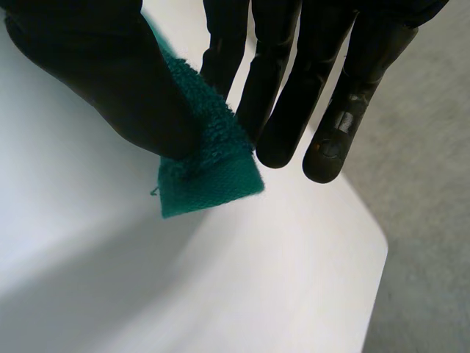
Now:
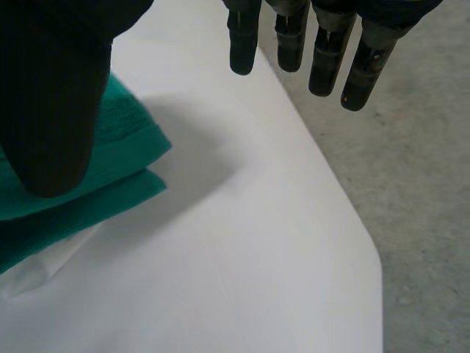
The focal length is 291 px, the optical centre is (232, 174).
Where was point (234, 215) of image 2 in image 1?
[271, 203]
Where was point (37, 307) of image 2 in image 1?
[205, 224]
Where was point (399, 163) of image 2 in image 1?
[394, 172]
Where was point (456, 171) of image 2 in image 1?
[435, 176]
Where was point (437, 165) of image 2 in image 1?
[421, 172]
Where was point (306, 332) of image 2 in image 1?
[312, 264]
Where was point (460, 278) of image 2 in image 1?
[452, 257]
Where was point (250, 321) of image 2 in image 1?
[279, 250]
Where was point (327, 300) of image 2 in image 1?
[329, 254]
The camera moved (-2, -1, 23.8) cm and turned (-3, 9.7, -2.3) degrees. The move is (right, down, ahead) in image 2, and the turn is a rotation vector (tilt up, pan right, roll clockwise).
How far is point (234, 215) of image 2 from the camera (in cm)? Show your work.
In image 1: (271, 203)
Lens distortion: small
Corrected for the turn = (271, 203) rotated by (3, -9.7, 2.3) degrees = (221, 188)
Parallax in y = 188 - 215 = -27 px
Pixels from centre = 188 - 174 = 14 px
Depth = (focal length × move down - pixels from centre × move ahead) / parallax = (291 × (-1) - 14 × 23.8) / (-27) = (-291 - 333.2) / (-27) = -624.2 / (-27) = 23.1 cm
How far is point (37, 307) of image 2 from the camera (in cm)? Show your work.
In image 1: (205, 224)
Lens distortion: small
Corrected for the turn = (205, 224) rotated by (3, -9.7, 2.3) degrees = (153, 208)
Parallax in x = 153 - 37 = 116 px
Pixels from centre = 153 - 232 = -79 px
Depth = (focal length × move right - pixels from centre × move ahead) / parallax = (291 × (-2) - (-79) × 23.8) / 116 = (-582 - (-1880.2)) / 116 = 1298.2 / 116 = 11.2 cm
